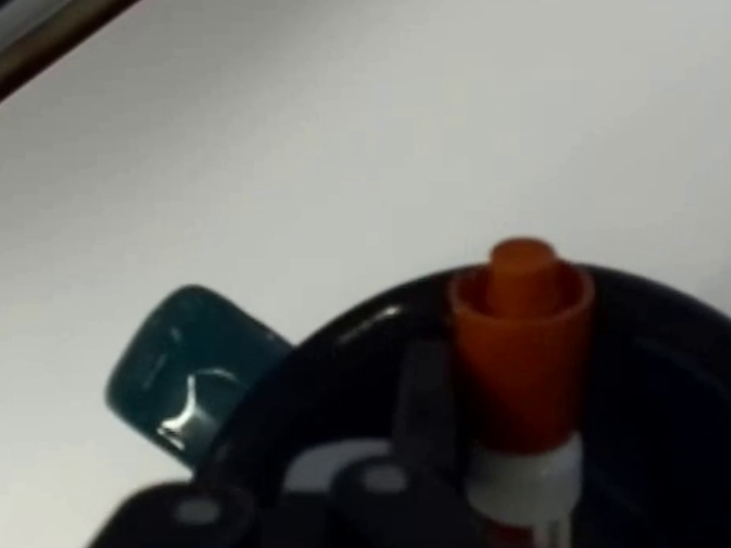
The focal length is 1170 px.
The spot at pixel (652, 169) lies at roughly 10.7 in from the camera.
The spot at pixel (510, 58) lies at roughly 11.1 in from the camera.
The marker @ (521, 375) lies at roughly 6.1 in from the camera.
